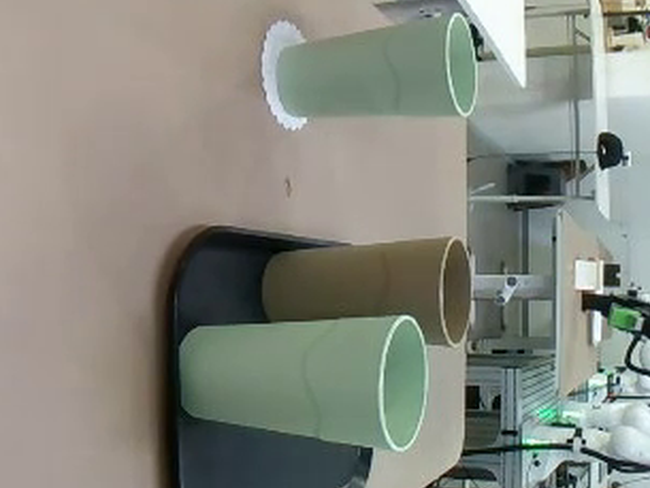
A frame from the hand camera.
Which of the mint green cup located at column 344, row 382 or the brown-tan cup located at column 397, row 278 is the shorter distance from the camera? I'd say the mint green cup.
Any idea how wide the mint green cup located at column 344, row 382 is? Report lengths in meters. Just about 0.068 meters.
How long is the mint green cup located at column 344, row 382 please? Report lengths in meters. Approximately 0.162 meters.
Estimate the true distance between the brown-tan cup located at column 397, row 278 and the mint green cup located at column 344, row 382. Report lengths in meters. ~0.147 meters
